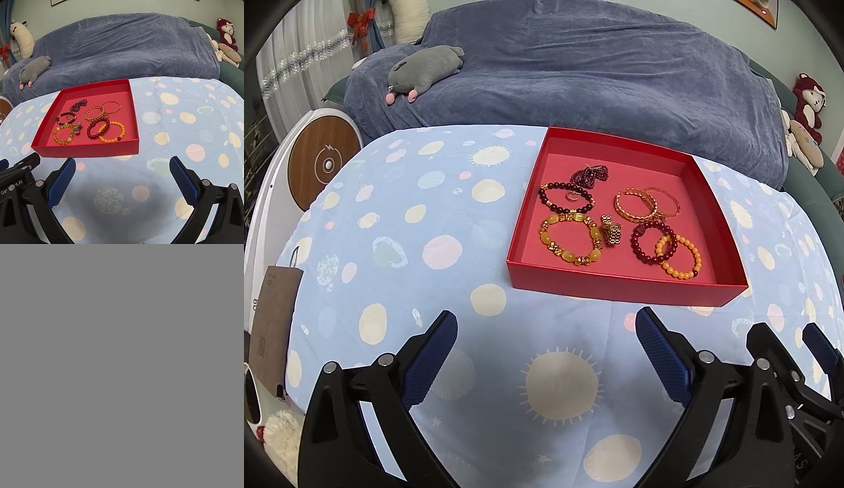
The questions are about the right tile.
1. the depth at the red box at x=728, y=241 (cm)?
20.7 cm
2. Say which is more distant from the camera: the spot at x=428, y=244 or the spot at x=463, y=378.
the spot at x=428, y=244
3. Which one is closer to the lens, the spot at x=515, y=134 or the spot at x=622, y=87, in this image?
the spot at x=515, y=134
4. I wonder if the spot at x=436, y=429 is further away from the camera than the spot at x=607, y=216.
no
